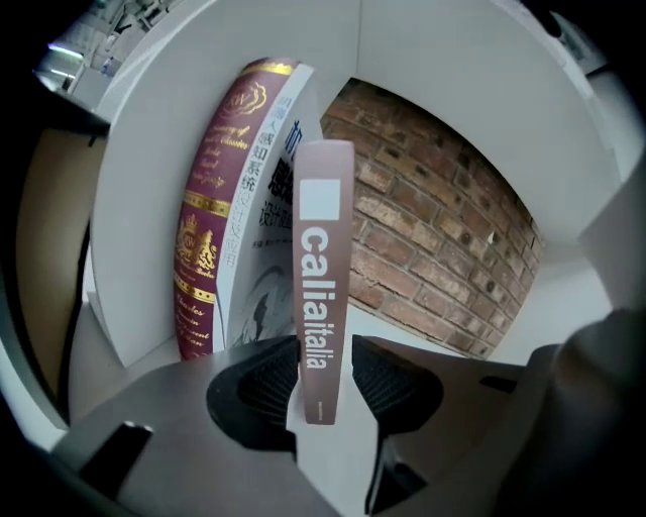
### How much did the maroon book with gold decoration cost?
The photo can't tell us that.

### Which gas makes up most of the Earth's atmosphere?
Nitrogen

### Distance of the brown book at (320, 252) from camera < 3.2 centimeters?
No

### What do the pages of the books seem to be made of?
Paper

### Of the brick back wall at (443, 242) and the maroon book at (202, 252), which lies nearer to the camera?
The maroon book

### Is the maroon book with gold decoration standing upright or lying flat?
It is standing upright.

